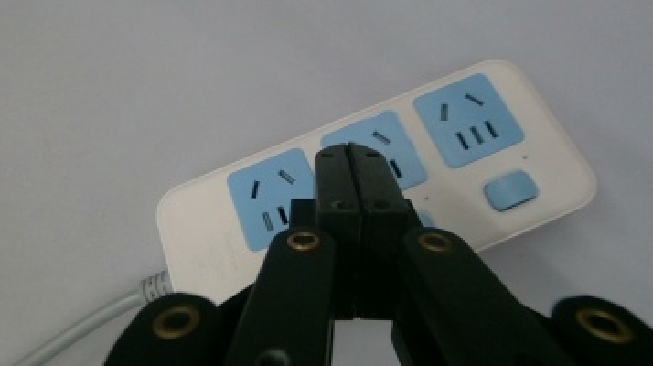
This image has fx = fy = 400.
<question>Would tapping the power strip from the left move it closer to the middle of the image?
Options: no | yes</question>
<answer>no</answer>
<question>Where would the power strip land, bottom or top, once the image is given a quarter-turn counterclockwise?
Options: top | bottom</question>
<answer>top</answer>
